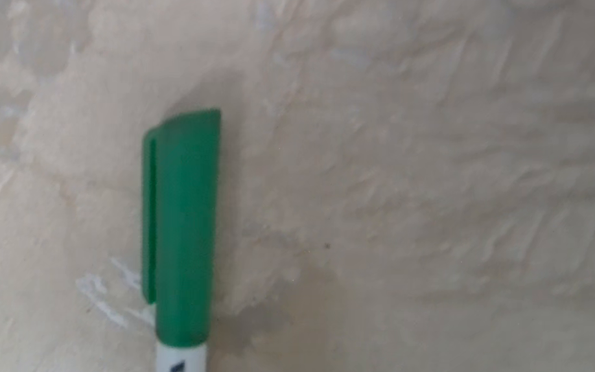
Judging from the image, how far is pixel <415, 329> from the table at <501, 192>? Round it.
Answer: 3 cm
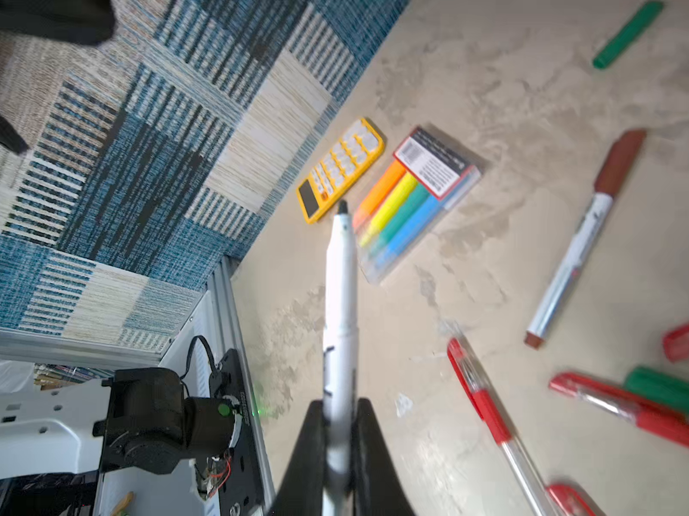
Judging from the image, how far is the white uncapped pen at <341, 285> from pixel <651, 185>?
(a) 22 cm
(b) 14 cm
Answer: a
